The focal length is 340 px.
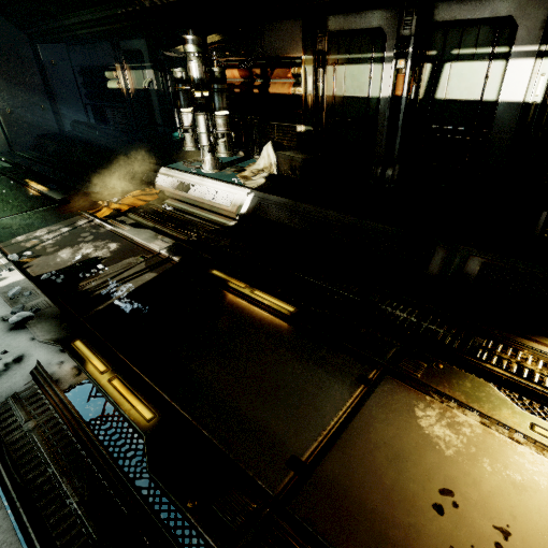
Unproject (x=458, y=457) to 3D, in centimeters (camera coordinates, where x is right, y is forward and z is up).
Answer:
(127, 233, -126)

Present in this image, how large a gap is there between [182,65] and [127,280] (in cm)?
827

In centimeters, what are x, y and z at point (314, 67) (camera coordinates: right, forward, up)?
(76, 630, 385)

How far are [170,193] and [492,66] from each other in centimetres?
600

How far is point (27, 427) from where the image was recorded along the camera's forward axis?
271 cm

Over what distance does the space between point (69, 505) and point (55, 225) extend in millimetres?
5332

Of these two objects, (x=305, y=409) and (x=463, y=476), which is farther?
(x=305, y=409)

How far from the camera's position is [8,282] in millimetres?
4534

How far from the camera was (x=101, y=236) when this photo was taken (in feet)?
18.8

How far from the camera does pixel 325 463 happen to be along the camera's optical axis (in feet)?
7.71

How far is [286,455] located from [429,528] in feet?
3.11

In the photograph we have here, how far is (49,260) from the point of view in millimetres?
5093

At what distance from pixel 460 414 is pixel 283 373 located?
1438mm

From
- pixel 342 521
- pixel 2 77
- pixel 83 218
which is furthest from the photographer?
pixel 2 77

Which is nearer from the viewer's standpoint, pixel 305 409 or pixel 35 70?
pixel 305 409

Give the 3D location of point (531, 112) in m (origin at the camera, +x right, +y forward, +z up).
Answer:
(3.47, 4.45, 2.18)

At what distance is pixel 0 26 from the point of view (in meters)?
10.9

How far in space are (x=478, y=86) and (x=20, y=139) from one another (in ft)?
45.7

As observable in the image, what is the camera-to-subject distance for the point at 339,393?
111 inches

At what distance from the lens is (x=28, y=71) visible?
1171cm

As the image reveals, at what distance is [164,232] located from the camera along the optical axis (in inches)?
230

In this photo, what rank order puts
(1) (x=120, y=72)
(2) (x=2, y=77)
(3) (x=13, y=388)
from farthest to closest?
(2) (x=2, y=77) → (1) (x=120, y=72) → (3) (x=13, y=388)

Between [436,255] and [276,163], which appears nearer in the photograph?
[436,255]
